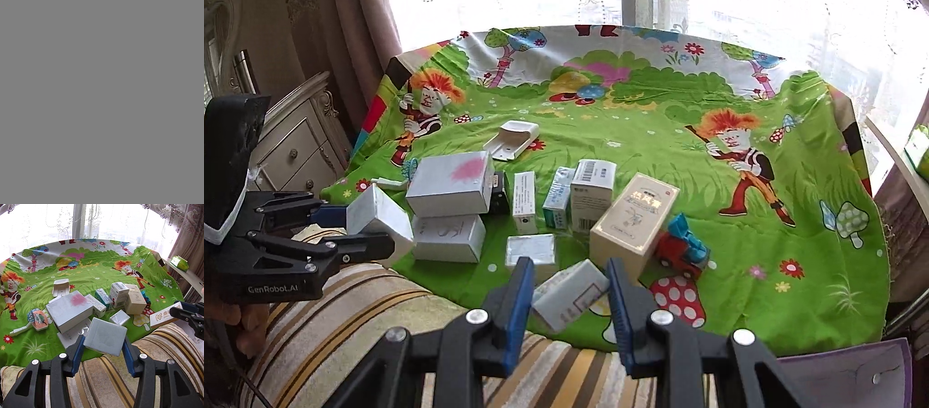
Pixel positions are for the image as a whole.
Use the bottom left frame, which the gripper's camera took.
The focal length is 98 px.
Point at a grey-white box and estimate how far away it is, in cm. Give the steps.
Position in the image: (105, 338)
Edge pixels: (88, 331), (123, 343)
Apparent span = sqrt((123 - 88)^2 + (343 - 331)^2) = 37 px
Physical span ≈ 3.9 cm
Depth = focal length * physical span / apparent span = 98 * 3.9 / 37 = 10.3 cm
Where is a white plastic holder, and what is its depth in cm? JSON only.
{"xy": [61, 287], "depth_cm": 33.3}
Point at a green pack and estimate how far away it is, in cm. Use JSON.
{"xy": [180, 263], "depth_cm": 48.3}
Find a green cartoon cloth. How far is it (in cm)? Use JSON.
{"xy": [88, 271], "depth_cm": 44.6}
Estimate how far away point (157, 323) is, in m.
0.176
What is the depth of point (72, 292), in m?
0.226
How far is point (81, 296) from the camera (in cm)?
22.3
